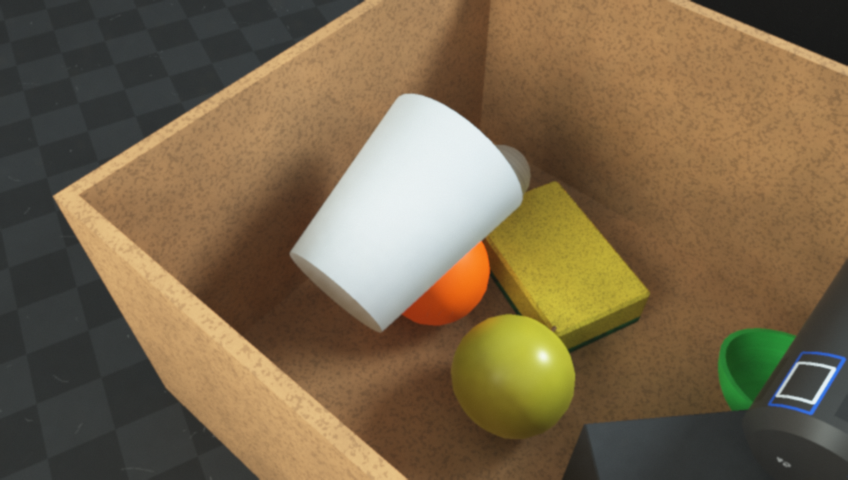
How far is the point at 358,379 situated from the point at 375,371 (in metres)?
0.011

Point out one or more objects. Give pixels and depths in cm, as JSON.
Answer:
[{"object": "sponge", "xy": [563, 270], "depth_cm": 44.5}]

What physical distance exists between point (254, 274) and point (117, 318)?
10.6 centimetres

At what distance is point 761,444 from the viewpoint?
0.292 m

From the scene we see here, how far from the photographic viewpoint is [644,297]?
43.5 centimetres

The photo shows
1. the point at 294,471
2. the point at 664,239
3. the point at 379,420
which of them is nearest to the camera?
the point at 294,471

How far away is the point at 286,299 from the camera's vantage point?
0.469 m

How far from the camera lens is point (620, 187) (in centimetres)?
49.8

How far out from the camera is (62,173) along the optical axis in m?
0.544

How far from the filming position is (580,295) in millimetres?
434

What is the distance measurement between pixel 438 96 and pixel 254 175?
0.515ft

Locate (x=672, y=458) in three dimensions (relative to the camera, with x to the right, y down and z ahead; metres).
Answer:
(0.108, 0.095, 0.315)

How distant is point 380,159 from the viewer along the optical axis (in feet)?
1.151

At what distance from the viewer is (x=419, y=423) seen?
41.6 centimetres

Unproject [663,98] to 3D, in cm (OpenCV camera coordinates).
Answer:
(14.2, -8.4, 42.9)

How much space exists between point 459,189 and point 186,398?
193 millimetres

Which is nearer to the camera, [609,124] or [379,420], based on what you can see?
[379,420]

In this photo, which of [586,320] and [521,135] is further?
[521,135]
